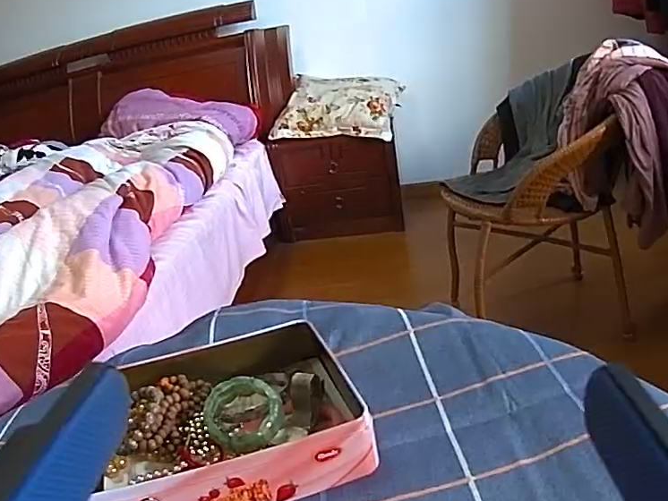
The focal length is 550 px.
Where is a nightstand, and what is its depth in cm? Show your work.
Position in the image: (339, 184)
Opposite edges: (330, 137), (340, 235)
Apparent size = √((340 - 330)² + (235 - 137)²) = 99 px
Actual size ≈ 42.1 cm
Distance = focal length × actual size / apparent size = 550 × 42.1 / 99 = 233.9 cm
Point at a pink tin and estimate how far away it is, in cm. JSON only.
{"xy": [265, 479], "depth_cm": 30.2}
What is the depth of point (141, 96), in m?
2.230
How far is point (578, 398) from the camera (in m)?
0.344
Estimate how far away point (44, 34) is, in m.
2.473
